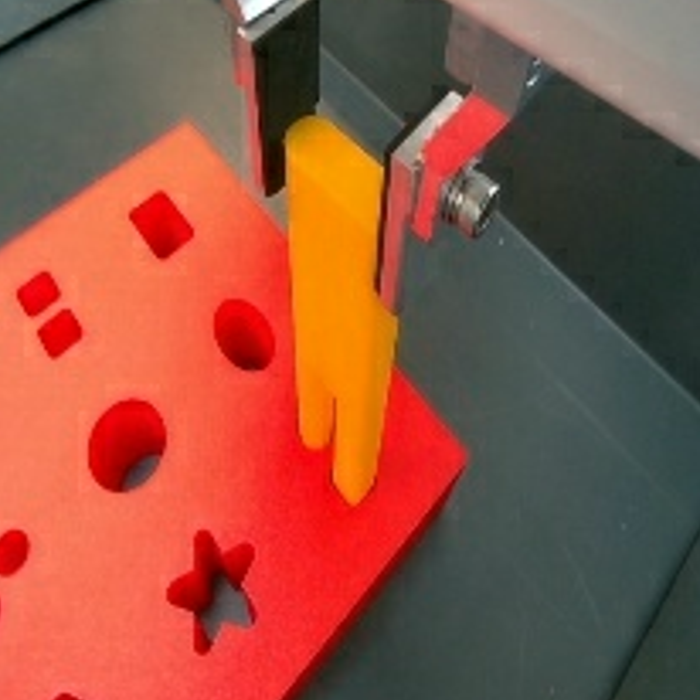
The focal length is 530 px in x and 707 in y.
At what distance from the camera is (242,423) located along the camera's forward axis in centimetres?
25.3

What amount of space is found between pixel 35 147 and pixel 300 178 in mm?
327

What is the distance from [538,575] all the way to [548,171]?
0.625 feet

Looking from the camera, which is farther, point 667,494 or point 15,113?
point 15,113

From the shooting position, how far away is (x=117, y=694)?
203 mm

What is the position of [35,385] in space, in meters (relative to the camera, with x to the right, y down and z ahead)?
(-0.155, 0.013, 0.251)

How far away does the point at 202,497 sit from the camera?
0.777 feet

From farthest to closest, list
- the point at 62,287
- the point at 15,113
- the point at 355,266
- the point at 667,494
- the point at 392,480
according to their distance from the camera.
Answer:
the point at 15,113
the point at 667,494
the point at 62,287
the point at 392,480
the point at 355,266

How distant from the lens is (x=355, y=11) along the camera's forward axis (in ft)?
1.357

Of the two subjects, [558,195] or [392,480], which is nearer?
[392,480]

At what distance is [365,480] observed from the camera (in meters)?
0.227

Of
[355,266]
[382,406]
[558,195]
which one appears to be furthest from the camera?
[558,195]

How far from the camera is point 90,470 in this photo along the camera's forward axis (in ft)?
0.777

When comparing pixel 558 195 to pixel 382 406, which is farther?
pixel 558 195

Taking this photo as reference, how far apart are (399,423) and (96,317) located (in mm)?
161

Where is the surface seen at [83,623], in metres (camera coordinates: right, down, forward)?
(-0.109, 0.084, 0.211)

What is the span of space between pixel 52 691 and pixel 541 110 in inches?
13.73

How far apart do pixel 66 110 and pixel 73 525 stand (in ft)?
0.926

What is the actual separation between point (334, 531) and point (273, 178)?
12.7cm

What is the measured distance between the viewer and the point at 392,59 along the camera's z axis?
405 millimetres

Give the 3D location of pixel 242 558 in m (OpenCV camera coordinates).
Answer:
(-0.048, 0.071, 0.238)

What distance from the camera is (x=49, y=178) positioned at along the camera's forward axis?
0.368m

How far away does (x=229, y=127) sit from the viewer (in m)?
0.404
